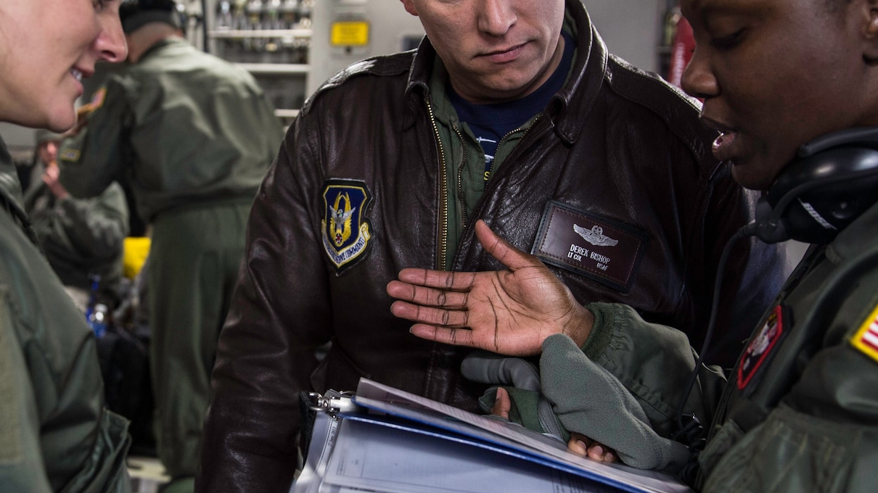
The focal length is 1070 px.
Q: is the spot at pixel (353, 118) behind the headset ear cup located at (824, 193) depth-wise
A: Yes
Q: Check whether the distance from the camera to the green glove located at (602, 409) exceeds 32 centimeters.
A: Yes
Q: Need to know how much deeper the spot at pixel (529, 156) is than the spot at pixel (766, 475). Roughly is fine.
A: Close to 30 centimeters.
